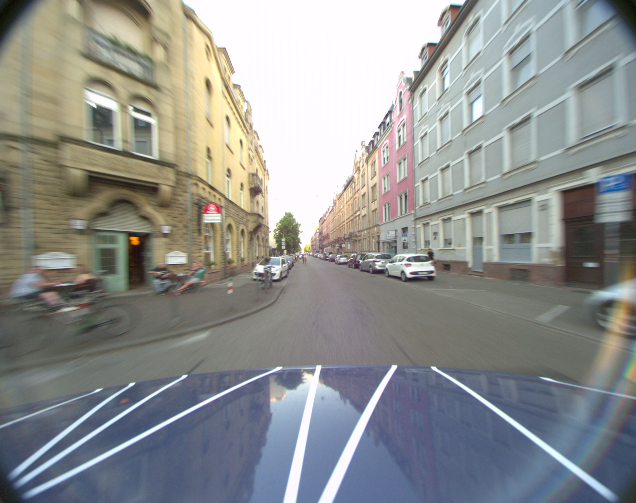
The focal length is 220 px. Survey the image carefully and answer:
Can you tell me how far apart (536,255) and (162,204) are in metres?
15.8

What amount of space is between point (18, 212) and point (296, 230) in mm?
45333

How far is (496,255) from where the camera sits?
37.7 feet

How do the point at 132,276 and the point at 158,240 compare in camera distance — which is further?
the point at 132,276

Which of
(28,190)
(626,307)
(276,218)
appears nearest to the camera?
(626,307)

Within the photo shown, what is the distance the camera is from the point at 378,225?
2909 centimetres

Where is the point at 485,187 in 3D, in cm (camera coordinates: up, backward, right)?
(356, -1204, 898)

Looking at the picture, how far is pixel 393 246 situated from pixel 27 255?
2483 centimetres

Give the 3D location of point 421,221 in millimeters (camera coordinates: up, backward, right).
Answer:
(2697, -18558, 8538)

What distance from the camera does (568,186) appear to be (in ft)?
27.1

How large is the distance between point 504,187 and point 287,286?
12.2 m

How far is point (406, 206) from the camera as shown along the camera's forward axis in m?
21.9

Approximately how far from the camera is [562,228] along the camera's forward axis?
28.6 ft

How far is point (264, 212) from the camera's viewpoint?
29.4 meters

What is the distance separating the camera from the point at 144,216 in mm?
9061

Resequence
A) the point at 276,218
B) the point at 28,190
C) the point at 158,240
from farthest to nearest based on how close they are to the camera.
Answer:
1. the point at 276,218
2. the point at 158,240
3. the point at 28,190

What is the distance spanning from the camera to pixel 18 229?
6944 millimetres

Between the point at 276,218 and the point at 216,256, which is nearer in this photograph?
the point at 216,256

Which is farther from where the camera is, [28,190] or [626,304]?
[28,190]

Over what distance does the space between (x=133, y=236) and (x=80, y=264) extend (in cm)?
190

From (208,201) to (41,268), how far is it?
6527mm

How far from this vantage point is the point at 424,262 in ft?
38.9

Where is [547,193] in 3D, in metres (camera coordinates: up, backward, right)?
(2.43, -9.03, 9.21)
